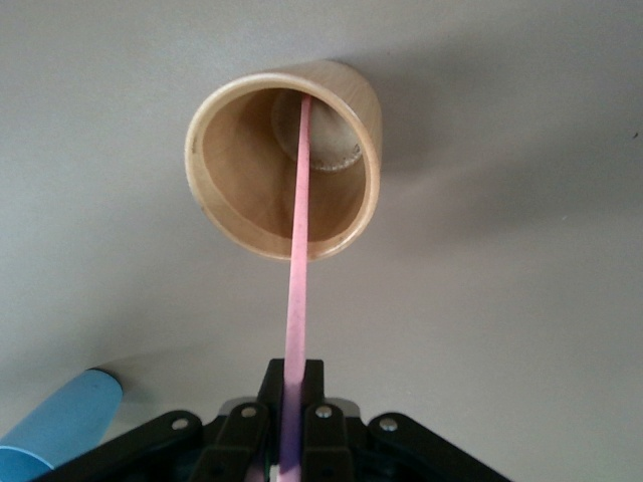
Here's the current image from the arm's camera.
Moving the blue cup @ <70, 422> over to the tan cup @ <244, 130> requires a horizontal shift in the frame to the right.
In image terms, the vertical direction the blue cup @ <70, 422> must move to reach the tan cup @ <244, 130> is up.
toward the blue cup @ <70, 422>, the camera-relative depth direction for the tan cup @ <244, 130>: farther
